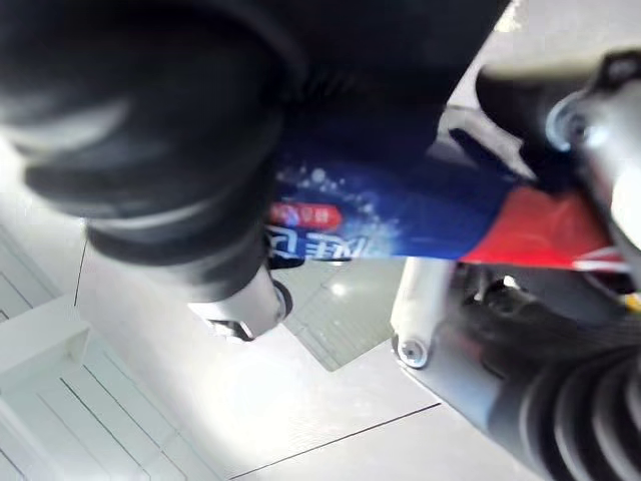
Which one is farther, camera-wise: pixel x=284, y=298 or pixel x=462, y=365? Pixel x=462, y=365 lies farther out.
the depth at pixel x=611, y=98? [cm] It's 7.9 centimetres away.
Estimate, in the real 3D scene, the distance from pixel x=142, y=257 to pixel x=370, y=61. [cm] Around 6.3 centimetres.
What is the direct line distance between pixel x=480, y=249 and pixel x=611, y=98? [cm] About 5.1 centimetres, straight-line.
Verify: pixel x=370, y=61 has smaller depth from the camera than pixel x=480, y=249. Write 1 for yes and 0 for no. 1
Pixel x=556, y=369 — depth? [cm] I'd say 12.3 centimetres.
distance from camera to pixel x=142, y=257? [cm] It's about 6.3 centimetres away.
Let me check the distance from pixel x=556, y=369 to pixel x=462, y=365. [cm] I'd say 3.7 centimetres.
